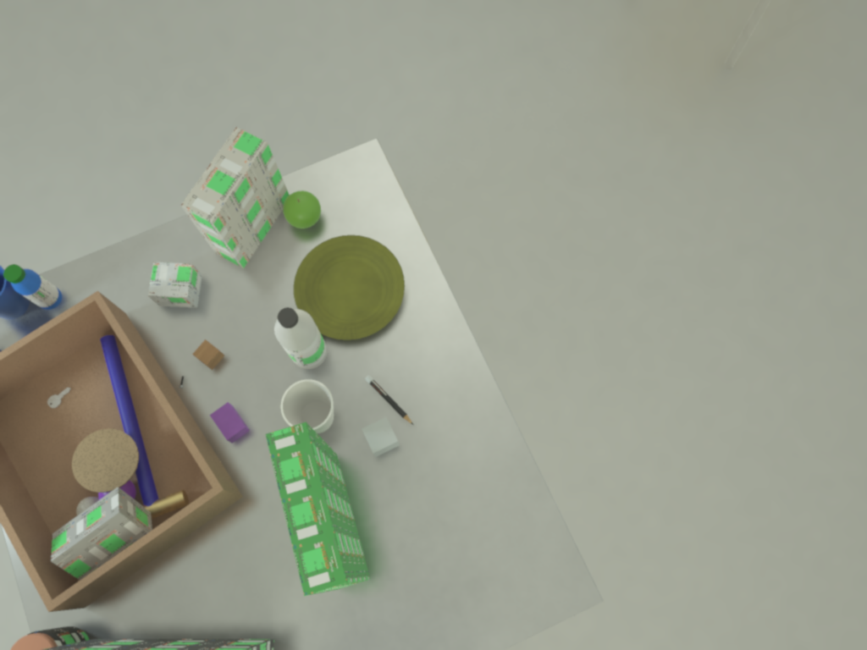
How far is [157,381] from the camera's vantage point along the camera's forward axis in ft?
4.173

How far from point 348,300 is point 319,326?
0.072 meters

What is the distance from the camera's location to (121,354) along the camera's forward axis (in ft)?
4.543

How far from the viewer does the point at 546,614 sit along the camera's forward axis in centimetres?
124.9

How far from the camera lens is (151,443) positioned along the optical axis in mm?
1337

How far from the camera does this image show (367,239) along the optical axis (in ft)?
4.668

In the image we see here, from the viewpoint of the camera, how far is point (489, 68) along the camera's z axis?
2.424m

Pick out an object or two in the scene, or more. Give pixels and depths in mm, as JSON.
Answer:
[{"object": "bottle", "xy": [300, 338], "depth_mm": 1231}, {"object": "pencil", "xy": [388, 399], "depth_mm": 1347}]

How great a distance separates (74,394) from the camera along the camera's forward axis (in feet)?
4.476

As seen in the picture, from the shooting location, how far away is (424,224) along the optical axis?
227.1 cm

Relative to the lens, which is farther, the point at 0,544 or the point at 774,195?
the point at 774,195

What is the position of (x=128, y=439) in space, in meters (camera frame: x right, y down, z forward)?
(-0.501, 0.188, 1.286)

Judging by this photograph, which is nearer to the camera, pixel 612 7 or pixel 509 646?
pixel 509 646

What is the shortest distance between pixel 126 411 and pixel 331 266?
0.431m

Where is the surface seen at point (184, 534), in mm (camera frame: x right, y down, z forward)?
(-405, 340, 1272)

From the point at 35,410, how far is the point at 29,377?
60 millimetres

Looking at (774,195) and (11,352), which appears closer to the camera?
(11,352)

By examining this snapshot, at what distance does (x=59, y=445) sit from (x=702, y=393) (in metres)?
1.566
